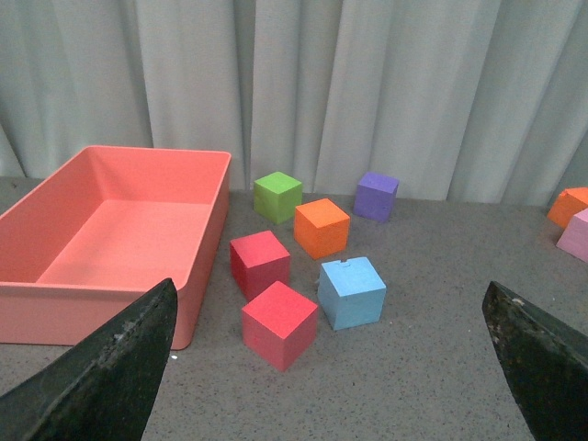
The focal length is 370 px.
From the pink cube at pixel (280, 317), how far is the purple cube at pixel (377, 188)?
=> 33.0 cm
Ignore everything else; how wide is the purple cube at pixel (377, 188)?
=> 6.6 cm
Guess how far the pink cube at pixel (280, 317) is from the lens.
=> 38.1 cm
